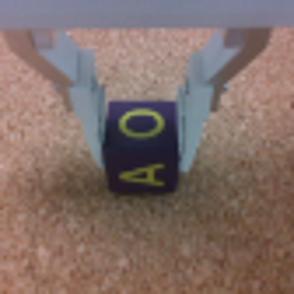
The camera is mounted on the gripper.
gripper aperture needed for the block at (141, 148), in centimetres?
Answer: About 3.2 centimetres.
